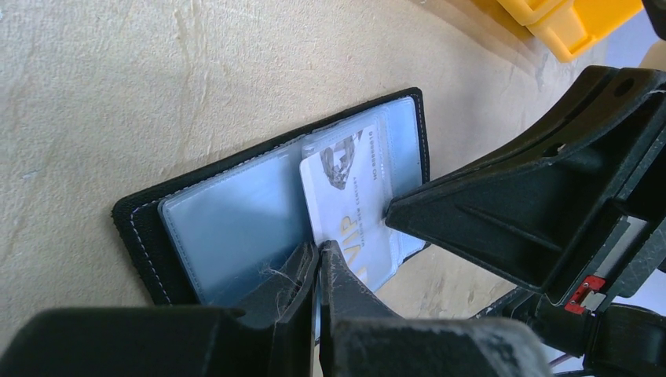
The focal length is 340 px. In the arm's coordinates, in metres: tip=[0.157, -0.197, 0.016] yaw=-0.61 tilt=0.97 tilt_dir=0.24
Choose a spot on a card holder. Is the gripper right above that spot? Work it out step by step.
Card holder: at (144, 232)
Spot straight below the gripper: (303, 242)
Gap right in the picture ≈ -0.067 m
Gap up in the picture ≈ 0.020 m
Picture right, in the arm's axes = (cos(yaw), sin(yaw)) = (cos(-0.61), sin(-0.61)) = (0.820, -0.573)
Picture up, in the arm's axes = (-sin(yaw), cos(yaw)) = (0.573, 0.820)
Move = gap right · picture right + gap up · picture up = -0.067 · (0.820, -0.573) + 0.020 · (0.573, 0.820) = (-0.043, 0.055) m
Target = tip + move = (0.157, -0.197) + (-0.043, 0.055) = (0.114, -0.142) m
Distance to move = √((-0.043)² + 0.055²) = 0.070 m
Lined up (within 0.02 m)? 0.070 ≥ 0.02, so no
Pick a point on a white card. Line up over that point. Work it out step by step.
White card: at (345, 180)
Spot straight below the gripper: (303, 242)
Gap right in the picture ≈ 0.016 m
Gap up in the picture ≈ 0.029 m
Picture right, in the arm's axes = (cos(yaw), sin(yaw)) = (cos(-0.61), sin(-0.61)) = (0.820, -0.573)
Picture up, in the arm's axes = (-sin(yaw), cos(yaw)) = (0.573, 0.820)
Move = gap right · picture right + gap up · picture up = 0.016 · (0.820, -0.573) + 0.029 · (0.573, 0.820) = (0.030, 0.015) m
Target = tip + move = (0.157, -0.197) + (0.030, 0.015) = (0.187, -0.182) m
Distance to move = √(0.030² + 0.015²) = 0.034 m
Already lined up (within 0.02 m)? 0.034 ≥ 0.02, so no
